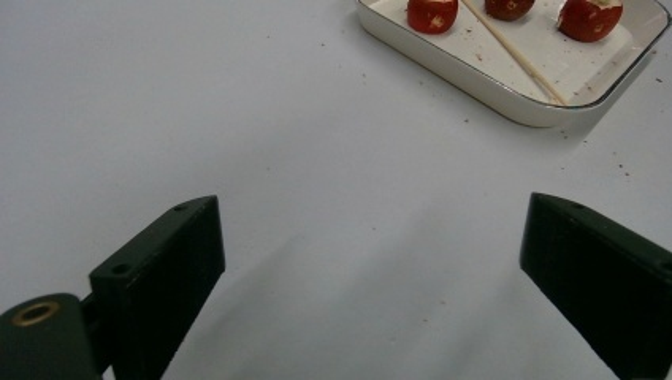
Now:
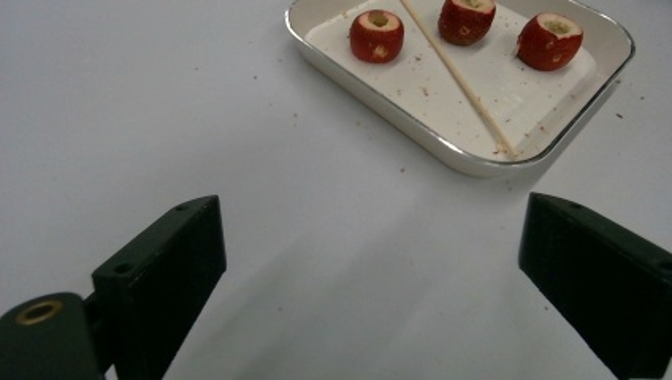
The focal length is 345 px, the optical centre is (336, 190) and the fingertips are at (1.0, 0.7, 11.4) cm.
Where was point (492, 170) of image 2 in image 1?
[551, 115]
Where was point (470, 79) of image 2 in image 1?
[518, 47]
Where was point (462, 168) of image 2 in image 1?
[521, 119]
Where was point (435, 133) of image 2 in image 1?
[499, 83]
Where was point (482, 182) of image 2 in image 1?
[539, 132]
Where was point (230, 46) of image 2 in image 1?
[296, 19]
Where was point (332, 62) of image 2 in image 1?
[396, 25]
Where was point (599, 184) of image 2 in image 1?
[647, 135]
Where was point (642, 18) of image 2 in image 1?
out of view
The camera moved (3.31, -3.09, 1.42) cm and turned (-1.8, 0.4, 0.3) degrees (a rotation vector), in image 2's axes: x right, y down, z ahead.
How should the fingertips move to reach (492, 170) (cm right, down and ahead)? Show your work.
Same point in image 1: (551, 115)
Lens distortion: small
With the camera's turn undone = (551, 115) rotated by (1.8, -0.4, -0.3) degrees = (549, 103)
Parallax in y = 103 - 170 = -67 px
Pixels from centre = 103 - 190 = -87 px
Depth = (focal length * move down - pixels from centre * move ahead) / parallax = (345 * (-3.09) - (-87) * 1.42) / (-67) = (-1066.05 - (-123.54)) / (-67) = -942.51 / (-67) = 14.1 cm
Right of the camera = (x - centre x) * depth / focal length = (492 - 336) * 14.1 / 345 = 6.4 cm
Down from the camera = (y - centre y) * depth / focal length = (170 - 190) * 14.1 / 345 = -0.8 cm
Offset = (right, down, depth) - fingertips = (6.4, -0.8, 14.1) - (1.0, 0.7, 11.4) = (5.4, -1.5, 2.7) cm
Would the fingertips close on that exact spot? no
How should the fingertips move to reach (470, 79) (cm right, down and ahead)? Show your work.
Same point in image 1: (518, 47)
Lens distortion: small
With the camera's turn undone = (518, 47) rotated by (1.8, -0.4, -0.3) degrees = (517, 34)
Parallax in x = 517 - 470 = 47 px
Pixels from centre = 517 - 336 = 181 px
Depth = (focal length * move right - pixels from centre * move ahead) / parallax = (345 * 3.31 - 181 * 1.42) / 47 = (1141.95 - 257.02) / 47 = 884.93 / 47 = 18.8 cm
Right of the camera = (x - centre x) * depth / focal length = (470 - 336) * 18.8 / 345 = 7.3 cm
Down from the camera = (y - centre y) * depth / focal length = (79 - 190) * 18.8 / 345 = -6.0 cm
Offset = (right, down, depth) - fingertips = (7.3, -6.0, 18.8) - (1.0, 0.7, 11.4) = (6.3, -6.7, 7.4) cm
Would the fingertips close on that exact spot? no
